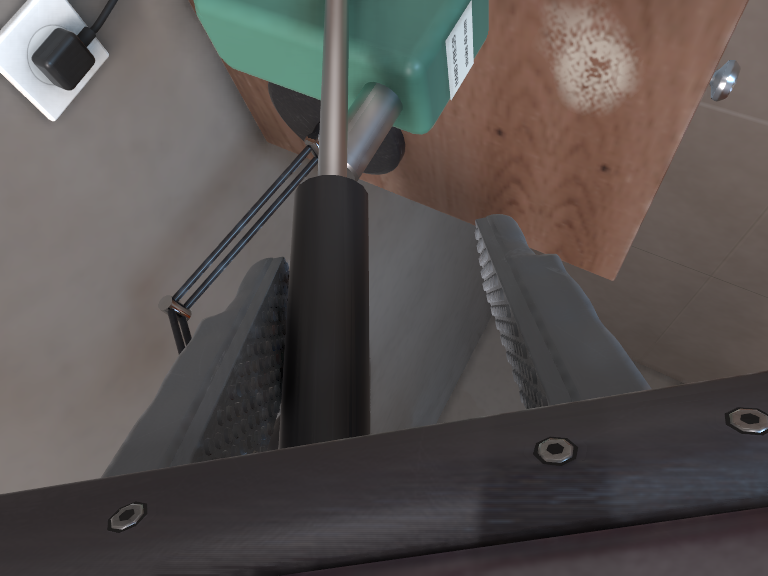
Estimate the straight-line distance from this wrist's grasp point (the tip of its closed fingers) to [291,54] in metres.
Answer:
0.117

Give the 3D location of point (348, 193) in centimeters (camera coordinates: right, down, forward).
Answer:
(-1.0, -2.6, 16.8)

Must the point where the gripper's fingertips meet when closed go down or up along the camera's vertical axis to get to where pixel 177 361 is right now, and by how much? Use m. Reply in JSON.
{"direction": "down", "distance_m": 0.021}

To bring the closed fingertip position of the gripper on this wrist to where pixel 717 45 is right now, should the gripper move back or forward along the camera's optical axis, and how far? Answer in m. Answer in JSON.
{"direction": "forward", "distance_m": 0.180}

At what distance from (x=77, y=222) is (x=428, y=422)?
2.558 metres

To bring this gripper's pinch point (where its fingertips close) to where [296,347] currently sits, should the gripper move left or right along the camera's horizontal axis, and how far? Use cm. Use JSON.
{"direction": "left", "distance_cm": 2.2}

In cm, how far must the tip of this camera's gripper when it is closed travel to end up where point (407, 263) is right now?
147.6

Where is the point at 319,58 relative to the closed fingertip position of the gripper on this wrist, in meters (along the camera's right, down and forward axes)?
(-0.026, -0.087, 0.055)

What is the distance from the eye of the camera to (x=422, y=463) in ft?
0.228

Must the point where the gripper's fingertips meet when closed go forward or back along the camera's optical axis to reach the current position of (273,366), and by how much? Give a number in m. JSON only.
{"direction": "back", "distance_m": 0.034}

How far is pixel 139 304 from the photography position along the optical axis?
2.492 ft

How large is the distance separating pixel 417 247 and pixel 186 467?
1612mm

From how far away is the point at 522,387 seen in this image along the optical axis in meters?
0.123

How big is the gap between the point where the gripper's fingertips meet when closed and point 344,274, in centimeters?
3.1

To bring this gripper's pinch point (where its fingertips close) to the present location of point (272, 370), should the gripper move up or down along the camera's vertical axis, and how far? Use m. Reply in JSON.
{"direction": "down", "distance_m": 0.025}

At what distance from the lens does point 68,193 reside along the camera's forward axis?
600 millimetres

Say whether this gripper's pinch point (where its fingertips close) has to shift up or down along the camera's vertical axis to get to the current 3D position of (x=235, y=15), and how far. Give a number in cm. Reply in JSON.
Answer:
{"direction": "up", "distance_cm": 10.7}

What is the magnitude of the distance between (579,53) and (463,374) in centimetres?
297.8

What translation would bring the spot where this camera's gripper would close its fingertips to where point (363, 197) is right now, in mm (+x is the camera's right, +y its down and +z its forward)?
(-7, -21, -13)

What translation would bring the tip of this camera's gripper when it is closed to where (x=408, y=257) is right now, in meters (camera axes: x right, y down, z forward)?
(0.066, -0.079, 1.459)
